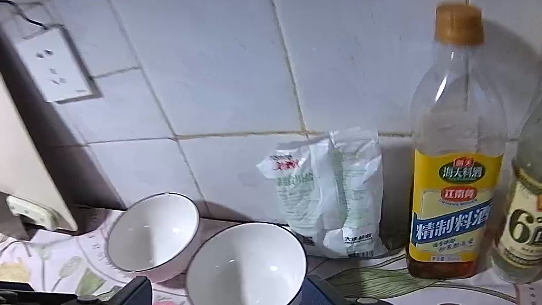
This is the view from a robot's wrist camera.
1. From the camera's view, which side of the wall socket faces away from the white packet seen at (328,179), right or left, so a sideways reach there won't hit the white packet seen at (328,179)?
Left.
2. To set a sponge in the same half of the image as the wall socket, should the robot put it in the right or left half?
Left.
3. Which of the white packet seen at (328,179) or the wall socket leaves more empty space between itself and the bottom of the image?
The wall socket.
